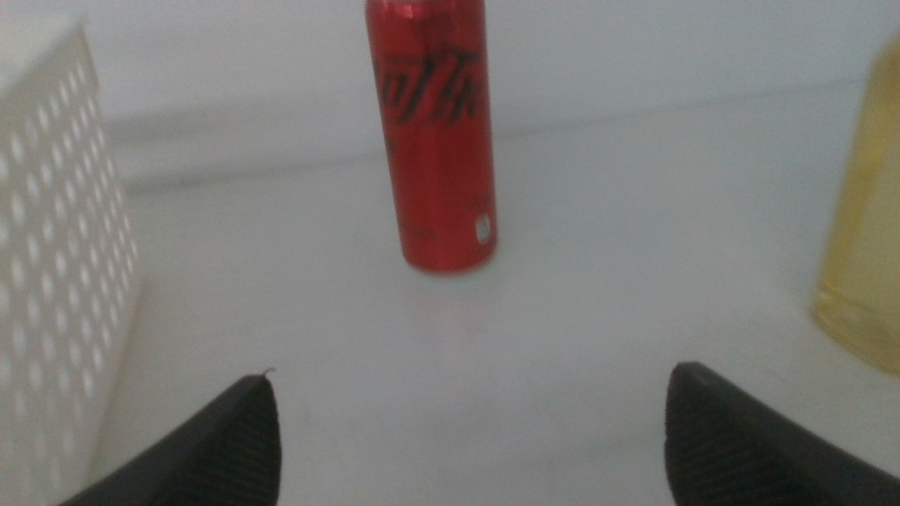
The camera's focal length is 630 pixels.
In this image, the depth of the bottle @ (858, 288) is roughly 10.8 in.
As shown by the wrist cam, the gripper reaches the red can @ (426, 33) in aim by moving up.
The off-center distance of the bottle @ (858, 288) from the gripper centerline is 6.8 in right.
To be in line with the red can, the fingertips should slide 0.5 in left.
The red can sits 10.4 in from the camera.
